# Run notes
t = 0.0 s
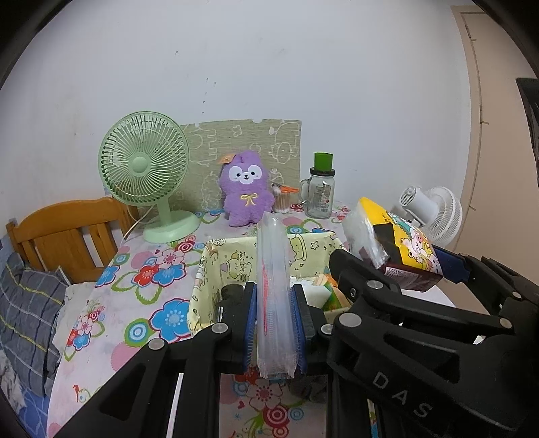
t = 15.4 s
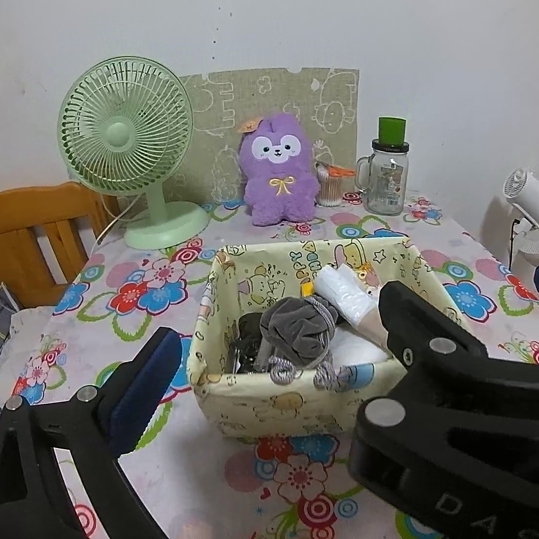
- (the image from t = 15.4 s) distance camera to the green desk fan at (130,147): 352 millimeters
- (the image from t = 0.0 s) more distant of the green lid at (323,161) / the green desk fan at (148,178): the green lid
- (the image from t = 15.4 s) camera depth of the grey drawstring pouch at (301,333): 206 millimeters
